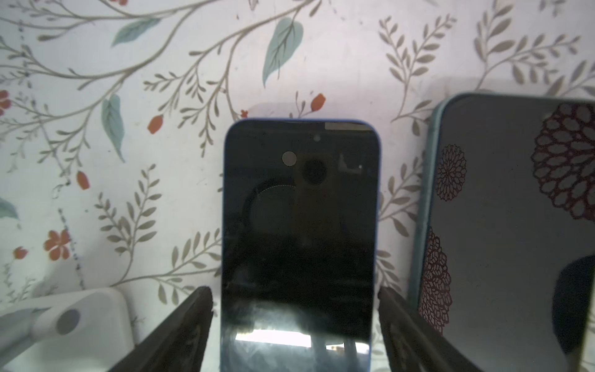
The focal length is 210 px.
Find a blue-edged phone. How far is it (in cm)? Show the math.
Position in the image: (299, 225)
Edges: (222, 244), (375, 247)
Size in the image = √((375 − 222)² + (247 − 244)²) = 153 px
True size ≈ 7.1 cm
Distance = focal length × true size ÷ size in the image = 210 × 7.1 ÷ 153 = 9.7 cm
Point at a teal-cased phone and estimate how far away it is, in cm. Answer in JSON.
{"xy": [502, 225], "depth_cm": 9.0}
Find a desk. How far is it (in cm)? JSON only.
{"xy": [129, 193], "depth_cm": 11.1}
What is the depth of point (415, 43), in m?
0.099
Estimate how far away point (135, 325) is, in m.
0.112
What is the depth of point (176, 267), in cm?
11.0
